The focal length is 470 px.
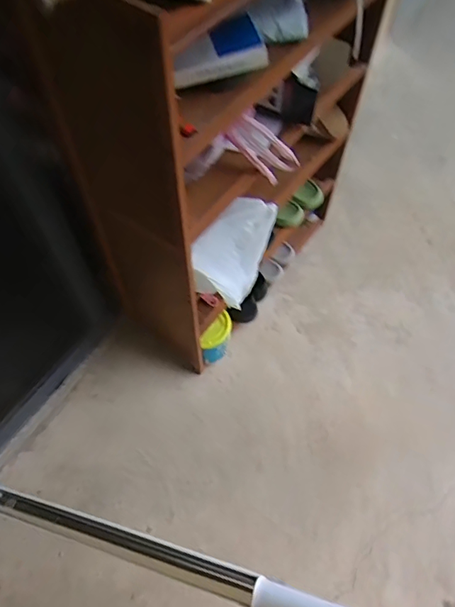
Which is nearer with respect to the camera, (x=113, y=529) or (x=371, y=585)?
(x=113, y=529)

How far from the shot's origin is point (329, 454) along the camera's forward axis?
4.043 ft

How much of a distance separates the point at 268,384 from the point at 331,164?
2.268ft

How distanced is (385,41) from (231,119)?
4.590 feet

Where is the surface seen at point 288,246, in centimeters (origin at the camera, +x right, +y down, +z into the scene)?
(19.6, -18.3, 151.1)

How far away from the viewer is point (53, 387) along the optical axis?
1.263 meters

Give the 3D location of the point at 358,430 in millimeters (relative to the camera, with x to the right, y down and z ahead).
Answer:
(350, 337, 1257)

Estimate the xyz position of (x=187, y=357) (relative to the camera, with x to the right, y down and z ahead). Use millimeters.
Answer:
(-111, 149, 1312)

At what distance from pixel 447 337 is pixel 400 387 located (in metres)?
0.248

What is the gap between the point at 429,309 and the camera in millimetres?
1480

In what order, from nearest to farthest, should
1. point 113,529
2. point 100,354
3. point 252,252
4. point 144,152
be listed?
point 113,529, point 144,152, point 252,252, point 100,354

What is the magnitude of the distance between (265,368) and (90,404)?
491 millimetres

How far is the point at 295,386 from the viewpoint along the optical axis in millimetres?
1322

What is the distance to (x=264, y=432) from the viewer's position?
49.55 inches

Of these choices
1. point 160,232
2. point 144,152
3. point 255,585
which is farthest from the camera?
point 160,232

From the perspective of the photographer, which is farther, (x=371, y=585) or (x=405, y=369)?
(x=405, y=369)

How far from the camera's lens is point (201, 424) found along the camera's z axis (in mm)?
1257

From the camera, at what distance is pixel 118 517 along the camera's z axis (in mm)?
1166

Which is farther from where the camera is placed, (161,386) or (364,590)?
(161,386)

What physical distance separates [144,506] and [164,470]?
0.316 ft

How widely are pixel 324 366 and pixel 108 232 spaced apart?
0.702 meters

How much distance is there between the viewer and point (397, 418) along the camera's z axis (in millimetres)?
1271

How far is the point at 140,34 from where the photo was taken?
20.72 inches
